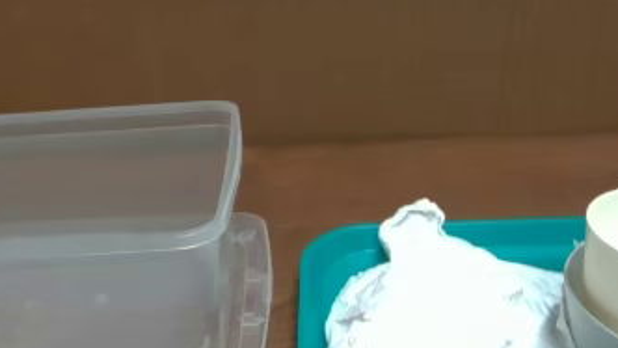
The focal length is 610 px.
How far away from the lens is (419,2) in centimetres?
56.2

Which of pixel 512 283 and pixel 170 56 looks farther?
pixel 170 56

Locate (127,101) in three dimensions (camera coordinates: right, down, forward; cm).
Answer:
(-18.4, -7.3, 60.7)

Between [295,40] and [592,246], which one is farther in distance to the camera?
[295,40]

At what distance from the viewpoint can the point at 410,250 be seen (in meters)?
0.38

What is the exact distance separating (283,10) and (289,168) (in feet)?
0.47

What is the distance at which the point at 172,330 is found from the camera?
29.8cm

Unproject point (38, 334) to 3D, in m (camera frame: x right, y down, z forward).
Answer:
(-0.140, 0.082, 0.295)

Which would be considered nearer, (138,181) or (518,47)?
(138,181)

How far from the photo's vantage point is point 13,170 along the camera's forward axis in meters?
0.44

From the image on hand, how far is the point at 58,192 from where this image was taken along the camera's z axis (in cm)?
44.7

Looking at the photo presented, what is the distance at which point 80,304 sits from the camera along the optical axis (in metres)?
0.28

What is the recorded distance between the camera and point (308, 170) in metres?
0.56

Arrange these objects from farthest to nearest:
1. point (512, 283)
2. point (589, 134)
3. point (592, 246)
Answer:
point (589, 134) > point (512, 283) > point (592, 246)

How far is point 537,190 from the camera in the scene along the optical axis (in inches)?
20.13

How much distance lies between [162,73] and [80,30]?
0.283 ft

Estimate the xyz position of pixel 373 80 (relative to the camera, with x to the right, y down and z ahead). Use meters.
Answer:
(0.060, -0.087, 0.595)

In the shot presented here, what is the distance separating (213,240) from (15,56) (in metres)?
0.43

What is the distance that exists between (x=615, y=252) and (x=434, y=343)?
96mm

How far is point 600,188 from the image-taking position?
511 mm

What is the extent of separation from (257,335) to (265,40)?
31.5cm

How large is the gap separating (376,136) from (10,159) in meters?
0.34

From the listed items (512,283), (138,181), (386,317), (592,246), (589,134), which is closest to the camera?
(592,246)
